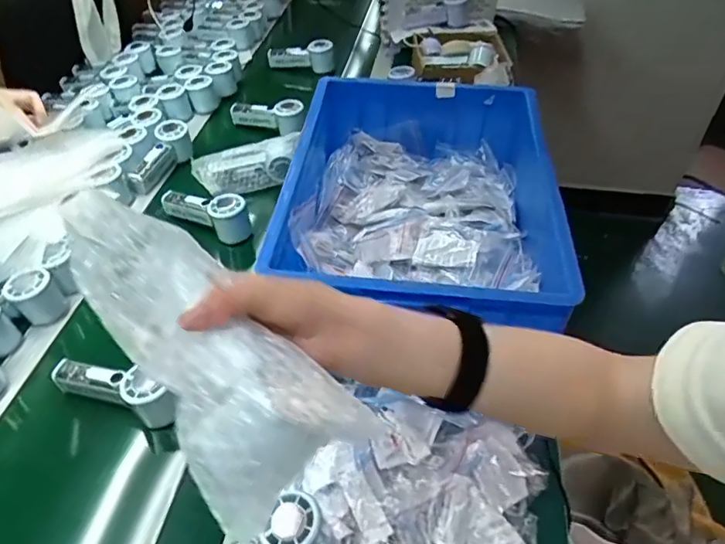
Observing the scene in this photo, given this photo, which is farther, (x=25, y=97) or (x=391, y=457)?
(x=25, y=97)

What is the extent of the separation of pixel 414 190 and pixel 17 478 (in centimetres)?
90.7

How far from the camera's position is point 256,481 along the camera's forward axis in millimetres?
269

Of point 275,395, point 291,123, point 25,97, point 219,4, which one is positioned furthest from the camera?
point 219,4

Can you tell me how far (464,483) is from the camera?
21.66 inches

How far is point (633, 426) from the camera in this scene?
352mm

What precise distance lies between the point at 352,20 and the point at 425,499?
1.506m

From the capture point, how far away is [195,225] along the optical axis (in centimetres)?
86.7

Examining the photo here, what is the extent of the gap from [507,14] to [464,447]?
115.4cm

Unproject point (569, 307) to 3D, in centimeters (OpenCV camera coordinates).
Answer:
(21.1, 3.6, 55.4)

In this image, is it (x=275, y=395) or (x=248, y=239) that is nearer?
(x=275, y=395)

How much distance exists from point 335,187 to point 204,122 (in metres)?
0.475

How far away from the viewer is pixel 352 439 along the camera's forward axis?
22.57 inches

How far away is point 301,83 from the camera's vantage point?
1.271 m

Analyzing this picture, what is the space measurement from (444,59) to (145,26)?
0.736 m

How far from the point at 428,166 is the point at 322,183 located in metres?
0.204

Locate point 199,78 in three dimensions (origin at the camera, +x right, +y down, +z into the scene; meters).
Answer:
(-0.324, -0.385, 1.079)

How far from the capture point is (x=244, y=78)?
4.048 feet

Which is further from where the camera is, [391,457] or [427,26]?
[427,26]

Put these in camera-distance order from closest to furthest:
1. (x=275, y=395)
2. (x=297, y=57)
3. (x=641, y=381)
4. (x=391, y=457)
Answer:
1. (x=275, y=395)
2. (x=641, y=381)
3. (x=391, y=457)
4. (x=297, y=57)

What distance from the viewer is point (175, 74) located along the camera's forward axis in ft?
3.665

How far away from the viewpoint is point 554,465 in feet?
1.761

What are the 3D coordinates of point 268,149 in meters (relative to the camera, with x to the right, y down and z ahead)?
(-0.161, -0.211, 0.932)
